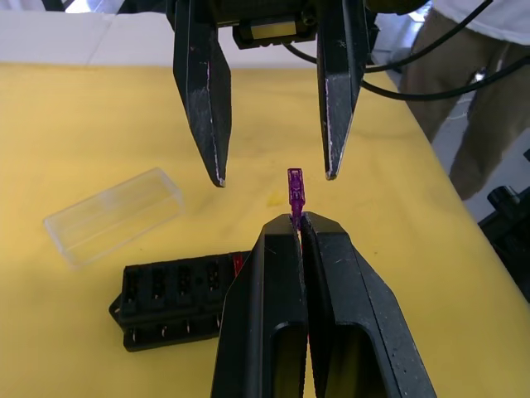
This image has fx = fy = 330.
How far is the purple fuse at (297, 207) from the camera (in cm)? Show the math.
Physical size ≈ 1.8 cm
Endpoints: (294, 169), (299, 231)
Apparent size = √((299 − 294)² + (231 − 169)²) = 62 px
Depth = focal length × physical size / apparent size = 330 × 1.8 / 62 = 9.6 cm
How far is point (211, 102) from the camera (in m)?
0.11
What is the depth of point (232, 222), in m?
0.25
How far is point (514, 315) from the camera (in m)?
0.21
